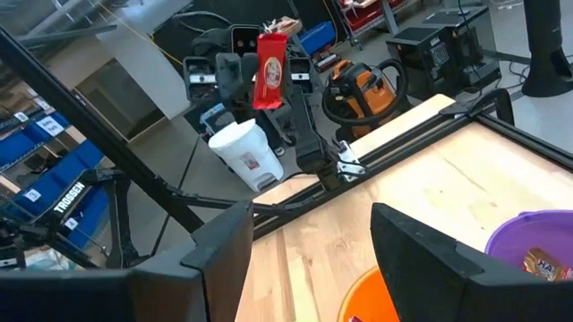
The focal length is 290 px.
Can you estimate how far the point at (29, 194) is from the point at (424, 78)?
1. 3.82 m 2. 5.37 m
1. 3.82 m
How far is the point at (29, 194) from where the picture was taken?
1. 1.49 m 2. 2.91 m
2. 2.91 m
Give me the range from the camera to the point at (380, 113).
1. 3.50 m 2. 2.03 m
2. 2.03 m
